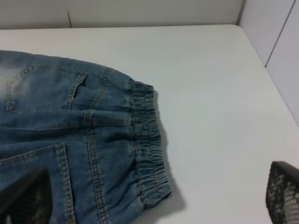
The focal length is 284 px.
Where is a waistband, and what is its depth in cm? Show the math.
Position in the image: (147, 149)
Edge pixels: (135, 145), (160, 141)
Size in the image = √((160 - 135)² + (145 - 141)²) = 25 px
Actual size ≈ 4.0 cm
Depth = focal length × actual size / size in the image = 284 × 4.0 / 25 = 45.4 cm
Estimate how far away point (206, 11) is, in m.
0.68
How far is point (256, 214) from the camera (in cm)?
38.7
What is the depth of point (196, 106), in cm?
51.5
